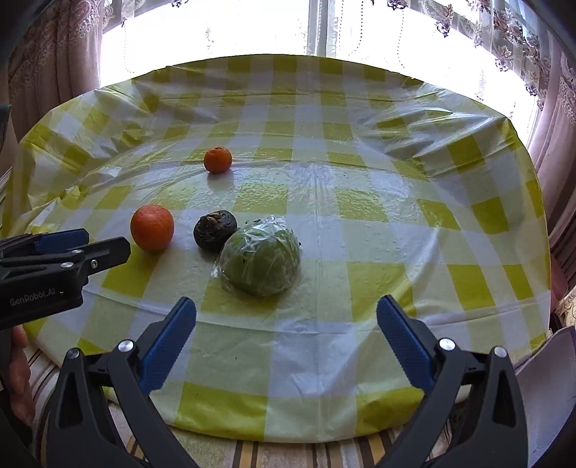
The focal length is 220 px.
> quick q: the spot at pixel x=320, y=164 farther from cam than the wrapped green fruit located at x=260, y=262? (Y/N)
Y
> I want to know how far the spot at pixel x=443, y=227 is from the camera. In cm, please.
22.2 cm
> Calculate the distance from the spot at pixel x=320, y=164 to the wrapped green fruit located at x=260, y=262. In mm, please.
207 mm
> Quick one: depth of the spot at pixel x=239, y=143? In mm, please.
356 mm
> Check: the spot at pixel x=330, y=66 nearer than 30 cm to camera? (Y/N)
N
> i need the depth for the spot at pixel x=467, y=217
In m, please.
0.239 m
